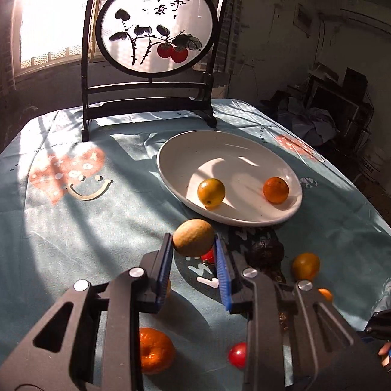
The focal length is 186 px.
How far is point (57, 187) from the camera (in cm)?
24.3
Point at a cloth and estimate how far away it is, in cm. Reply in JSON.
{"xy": [42, 225], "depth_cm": 18.8}
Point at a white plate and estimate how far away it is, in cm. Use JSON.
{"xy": [180, 144], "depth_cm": 35.3}
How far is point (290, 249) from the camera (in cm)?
23.3
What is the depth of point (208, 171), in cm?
33.0
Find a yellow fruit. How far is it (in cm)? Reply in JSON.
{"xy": [211, 192], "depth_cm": 24.0}
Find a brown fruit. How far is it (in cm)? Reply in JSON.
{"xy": [193, 238], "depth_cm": 11.2}
